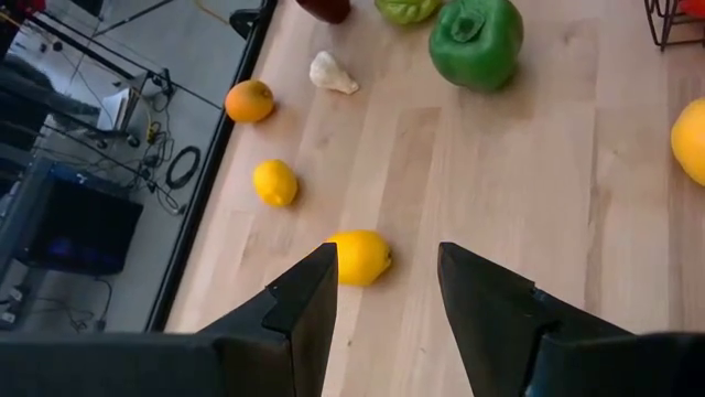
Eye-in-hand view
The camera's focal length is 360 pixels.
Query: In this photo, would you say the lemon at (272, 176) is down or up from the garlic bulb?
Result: Down.
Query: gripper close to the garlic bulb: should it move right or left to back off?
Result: Right.
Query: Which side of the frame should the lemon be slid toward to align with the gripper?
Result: Right.
